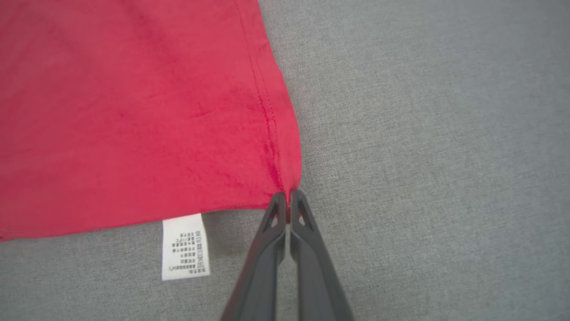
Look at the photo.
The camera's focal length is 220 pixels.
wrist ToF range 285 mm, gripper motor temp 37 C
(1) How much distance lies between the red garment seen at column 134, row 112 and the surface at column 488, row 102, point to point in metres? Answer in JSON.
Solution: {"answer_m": 0.24}
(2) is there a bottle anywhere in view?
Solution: No, no bottle in view.
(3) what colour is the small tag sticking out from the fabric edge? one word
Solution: White
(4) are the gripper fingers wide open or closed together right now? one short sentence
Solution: The gripper fingers are closed together, or nearly so.
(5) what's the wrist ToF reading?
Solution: 285 mm
